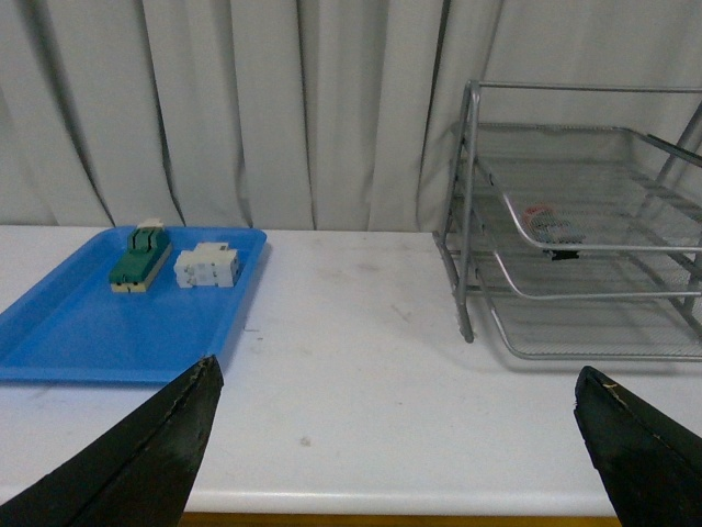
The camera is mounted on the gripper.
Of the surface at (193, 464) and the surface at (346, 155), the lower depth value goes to the surface at (193, 464).
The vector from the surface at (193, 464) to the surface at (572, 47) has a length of 676mm.
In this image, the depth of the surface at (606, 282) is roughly 619mm.
